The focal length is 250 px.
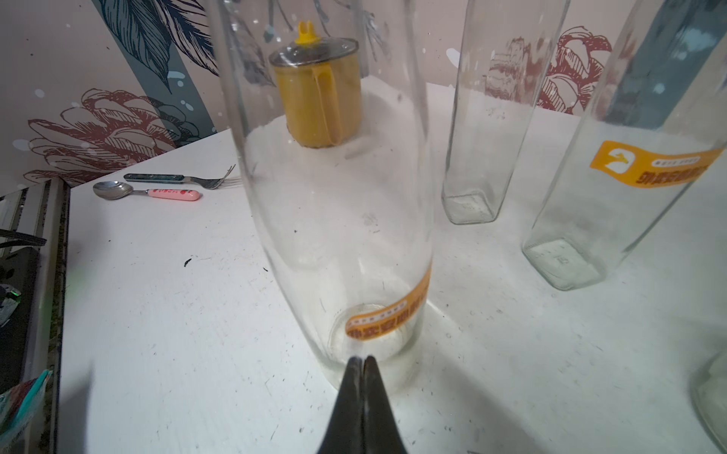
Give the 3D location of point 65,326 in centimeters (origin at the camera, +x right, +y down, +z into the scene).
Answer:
(-28.1, 9.1, 24.2)

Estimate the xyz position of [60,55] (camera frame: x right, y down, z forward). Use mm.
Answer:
(-472, -247, 399)

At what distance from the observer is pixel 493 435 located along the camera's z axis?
0.519 feet

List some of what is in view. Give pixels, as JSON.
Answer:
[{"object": "bottle", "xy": [334, 197]}]

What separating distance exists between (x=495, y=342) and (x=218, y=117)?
0.651 meters

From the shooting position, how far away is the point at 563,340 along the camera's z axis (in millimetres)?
192

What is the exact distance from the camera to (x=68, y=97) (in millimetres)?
422

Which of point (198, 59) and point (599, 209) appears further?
point (198, 59)

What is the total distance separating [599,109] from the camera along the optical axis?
0.496 feet

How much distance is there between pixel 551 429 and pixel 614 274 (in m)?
0.148

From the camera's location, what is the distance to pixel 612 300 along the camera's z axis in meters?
0.210

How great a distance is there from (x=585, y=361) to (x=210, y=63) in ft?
2.323

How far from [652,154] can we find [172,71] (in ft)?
2.222

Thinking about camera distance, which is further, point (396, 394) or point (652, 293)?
point (652, 293)

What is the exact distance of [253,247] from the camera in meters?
0.291

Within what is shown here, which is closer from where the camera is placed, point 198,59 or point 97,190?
point 97,190

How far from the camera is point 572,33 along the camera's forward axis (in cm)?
42.1

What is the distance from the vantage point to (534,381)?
176 mm
